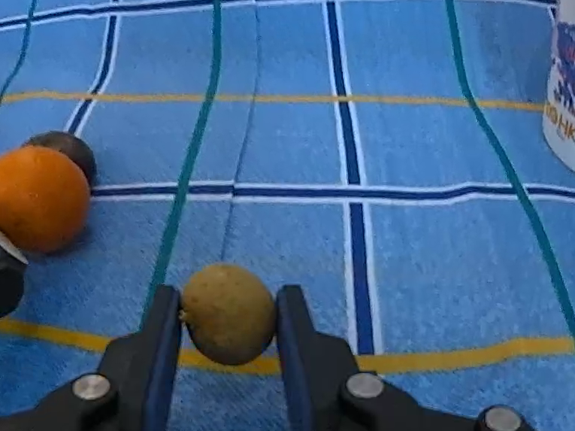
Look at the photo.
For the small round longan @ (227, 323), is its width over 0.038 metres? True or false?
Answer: false
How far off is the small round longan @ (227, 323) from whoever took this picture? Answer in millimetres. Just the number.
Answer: 108
